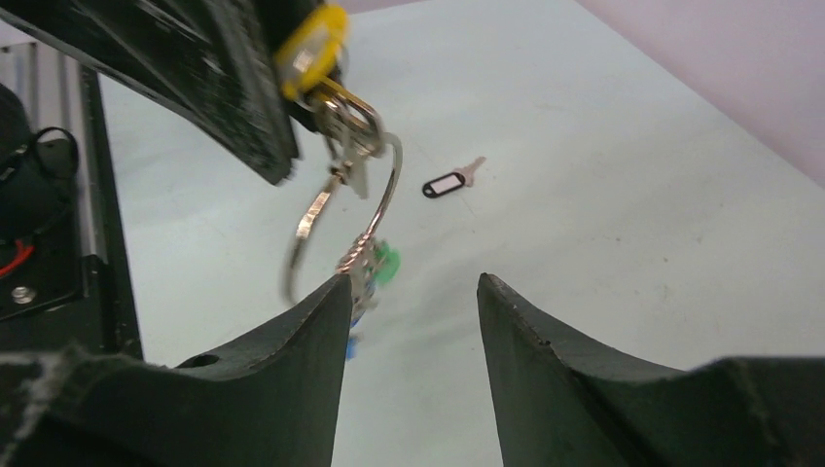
Prompt: What is the depth gap between the gripper fingertips and the yellow tag at x=312, y=39, along the approach direction only in cm? Digits only.
Response: 1.7

Prompt: I need to line up with the yellow tag at x=312, y=39. How far sideways in cm?
Response: 2.4 left

